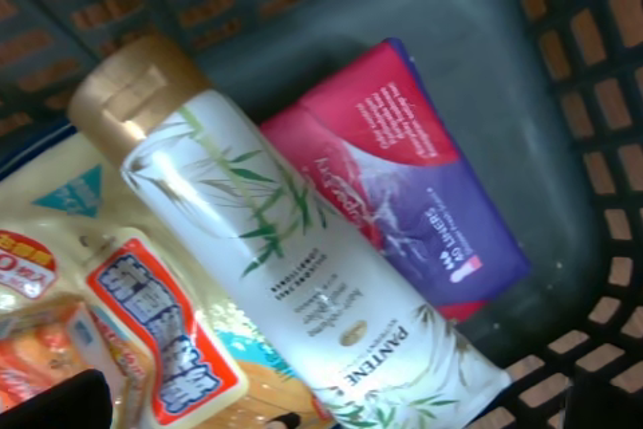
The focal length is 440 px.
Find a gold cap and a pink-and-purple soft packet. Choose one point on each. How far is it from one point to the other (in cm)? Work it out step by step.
Gold cap: pixel (138, 97), depth: about 14.3 cm
Pink-and-purple soft packet: pixel (417, 188), depth: about 19.6 cm
Offset in the image plane: about 10.5 cm
Depth offset = 19.6 - 14.3 = 5.3 cm
Straight-line distance = sqrt(offset in the image plane^2 + depth offset^2) = sqrt(10.5^2 + 5.3^2) = 11.8 cm
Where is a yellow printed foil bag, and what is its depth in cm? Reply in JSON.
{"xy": [62, 229], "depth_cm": 19.2}
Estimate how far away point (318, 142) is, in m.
0.19
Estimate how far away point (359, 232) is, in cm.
18.3
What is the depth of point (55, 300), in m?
0.20
